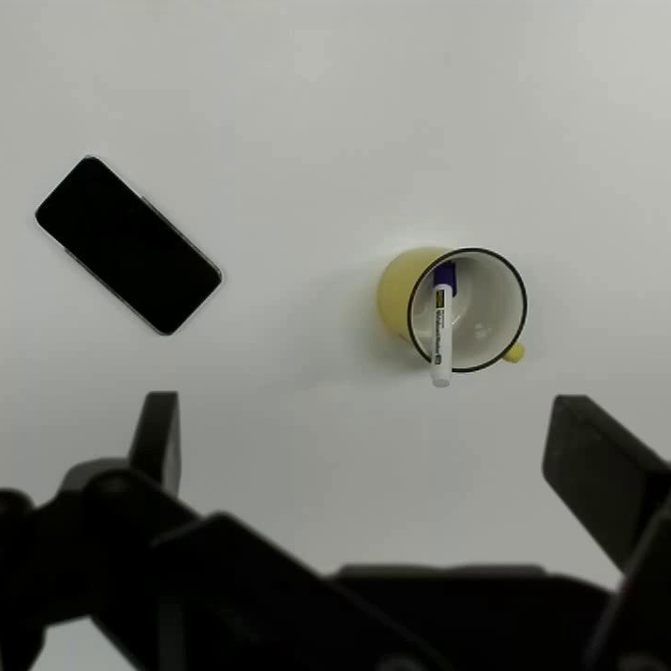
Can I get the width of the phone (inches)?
2.9 in.
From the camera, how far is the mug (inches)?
22.0 in.
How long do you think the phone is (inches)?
5.8 in.
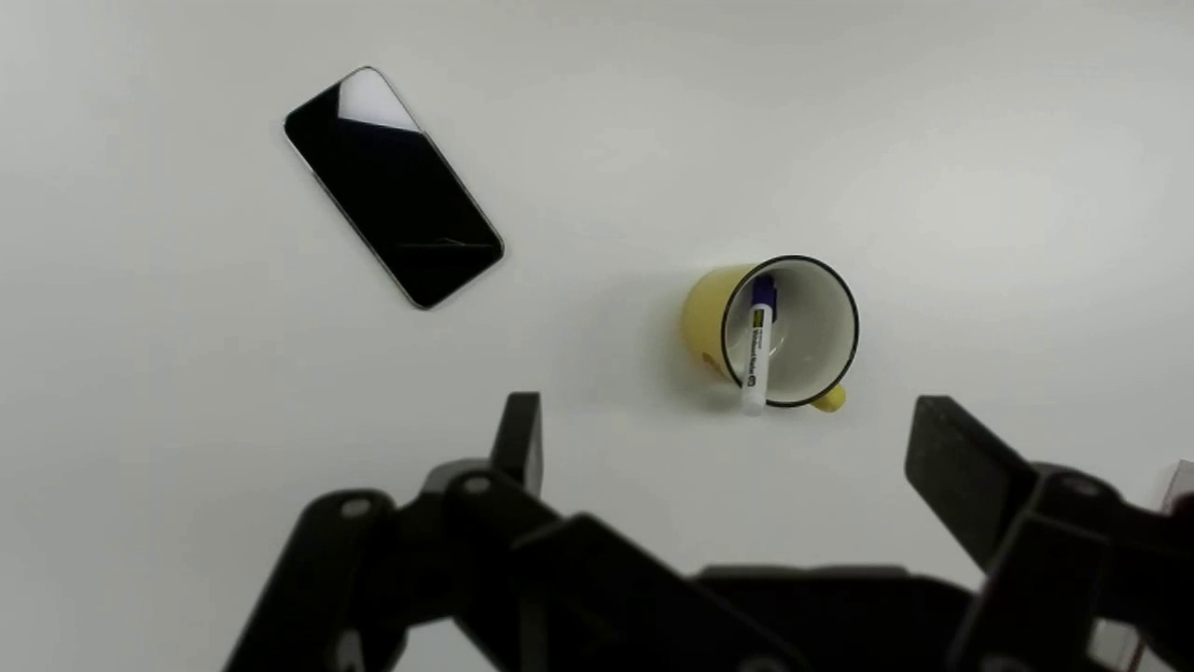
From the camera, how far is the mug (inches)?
18.7 in.
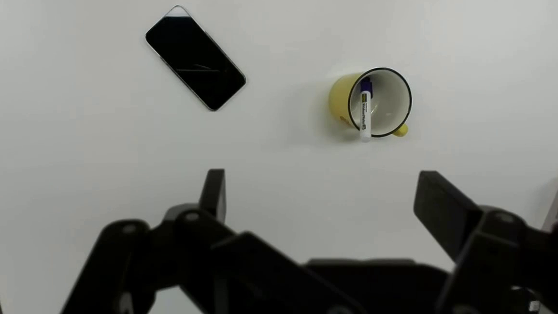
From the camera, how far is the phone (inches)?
20.2 in.
